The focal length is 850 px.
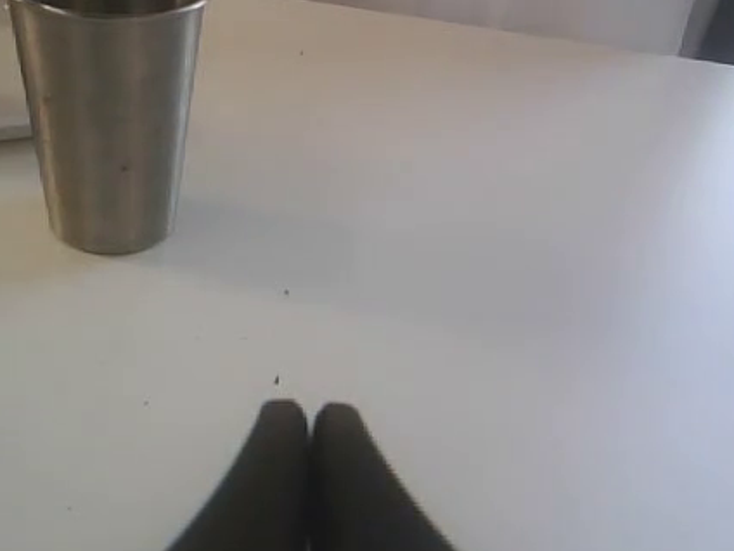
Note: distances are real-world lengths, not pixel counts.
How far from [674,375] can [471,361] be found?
0.088 metres

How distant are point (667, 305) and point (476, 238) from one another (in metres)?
0.096

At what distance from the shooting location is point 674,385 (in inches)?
14.78

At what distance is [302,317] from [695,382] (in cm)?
17.0

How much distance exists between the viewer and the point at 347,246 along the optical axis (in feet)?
1.394

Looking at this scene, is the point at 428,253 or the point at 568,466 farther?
the point at 428,253

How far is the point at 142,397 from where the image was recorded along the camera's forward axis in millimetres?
323

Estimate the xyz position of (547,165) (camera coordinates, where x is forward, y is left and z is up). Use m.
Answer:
(0.524, -0.108, 0.066)

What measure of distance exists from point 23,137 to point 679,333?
1.169 feet

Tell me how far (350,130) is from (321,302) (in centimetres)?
17.5

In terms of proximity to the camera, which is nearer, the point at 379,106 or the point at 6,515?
the point at 6,515

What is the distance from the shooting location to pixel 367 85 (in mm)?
587

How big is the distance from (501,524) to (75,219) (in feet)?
0.731

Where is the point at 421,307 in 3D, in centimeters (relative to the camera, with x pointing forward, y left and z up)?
(39.3, -2.5, -1.5)

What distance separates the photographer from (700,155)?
0.563 meters

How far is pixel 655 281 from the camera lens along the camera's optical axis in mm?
439

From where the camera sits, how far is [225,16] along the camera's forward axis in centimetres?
65.7

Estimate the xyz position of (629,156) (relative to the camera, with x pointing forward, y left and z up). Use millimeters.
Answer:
(550, -163, 74)

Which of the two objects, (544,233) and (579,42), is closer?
(544,233)

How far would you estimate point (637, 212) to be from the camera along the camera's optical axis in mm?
494

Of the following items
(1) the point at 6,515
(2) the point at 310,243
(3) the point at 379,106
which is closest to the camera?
(1) the point at 6,515

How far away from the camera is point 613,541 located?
0.994 ft

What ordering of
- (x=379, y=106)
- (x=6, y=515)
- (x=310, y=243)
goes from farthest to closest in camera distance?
(x=379, y=106) > (x=310, y=243) > (x=6, y=515)
